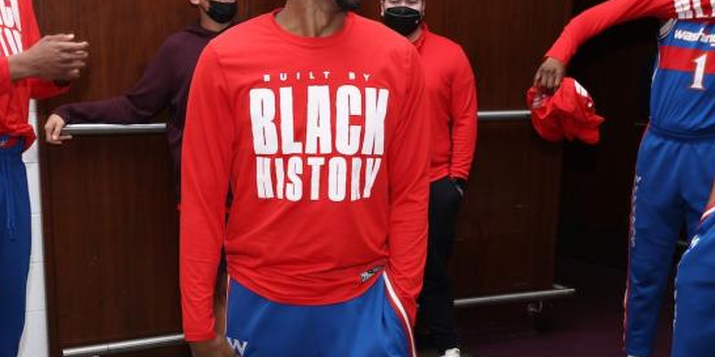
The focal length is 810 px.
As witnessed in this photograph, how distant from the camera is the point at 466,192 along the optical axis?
12.2ft

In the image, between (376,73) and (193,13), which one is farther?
(193,13)

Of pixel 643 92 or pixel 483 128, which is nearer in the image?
pixel 483 128

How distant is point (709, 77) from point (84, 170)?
231 centimetres

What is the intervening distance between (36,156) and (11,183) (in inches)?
38.5

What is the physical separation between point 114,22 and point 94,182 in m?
0.60

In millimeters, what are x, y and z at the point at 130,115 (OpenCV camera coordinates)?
(-794, -220, 2806)

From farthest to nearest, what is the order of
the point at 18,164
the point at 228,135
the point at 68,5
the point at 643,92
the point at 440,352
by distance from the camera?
the point at 643,92
the point at 440,352
the point at 68,5
the point at 18,164
the point at 228,135

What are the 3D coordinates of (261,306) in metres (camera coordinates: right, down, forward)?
(-0.18, 0.24, 1.56)

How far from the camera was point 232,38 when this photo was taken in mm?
1564

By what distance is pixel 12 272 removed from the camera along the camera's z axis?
82.3 inches

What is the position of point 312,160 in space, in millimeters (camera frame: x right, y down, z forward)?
(-86, -36, 1541)

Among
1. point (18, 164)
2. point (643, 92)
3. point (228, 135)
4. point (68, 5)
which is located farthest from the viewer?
point (643, 92)

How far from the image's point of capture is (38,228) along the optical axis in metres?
3.01

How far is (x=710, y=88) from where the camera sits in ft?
9.60

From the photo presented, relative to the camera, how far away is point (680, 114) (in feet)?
9.80

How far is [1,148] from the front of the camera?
2.01m

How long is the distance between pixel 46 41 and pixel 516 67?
2397mm

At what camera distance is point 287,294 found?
1.56m

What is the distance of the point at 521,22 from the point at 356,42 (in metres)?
2.32

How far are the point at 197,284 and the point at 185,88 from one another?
1328mm

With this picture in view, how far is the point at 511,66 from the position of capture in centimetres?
374

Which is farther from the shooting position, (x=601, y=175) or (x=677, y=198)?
(x=601, y=175)
